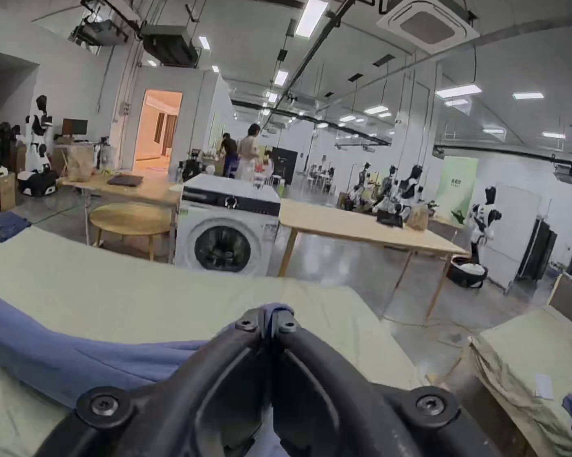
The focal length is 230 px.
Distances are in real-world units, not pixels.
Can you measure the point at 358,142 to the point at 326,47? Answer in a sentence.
The 3D distance between the point at 358,142 and the point at 326,47 comes to 12ft.
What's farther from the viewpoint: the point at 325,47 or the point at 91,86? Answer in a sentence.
Between the point at 325,47 and the point at 91,86, the one lying at greater depth is the point at 325,47.
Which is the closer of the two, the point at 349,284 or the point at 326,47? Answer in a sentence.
When the point at 349,284 and the point at 326,47 are compared by distance to the camera, the closer is the point at 349,284.
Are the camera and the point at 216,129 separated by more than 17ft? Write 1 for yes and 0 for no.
1
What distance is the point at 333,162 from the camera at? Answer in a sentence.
Along the camera's viewing axis, the point at 333,162 is 26ft out.
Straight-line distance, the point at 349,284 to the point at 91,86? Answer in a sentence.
From the point at 349,284 to the point at 91,86 it is 22ft.
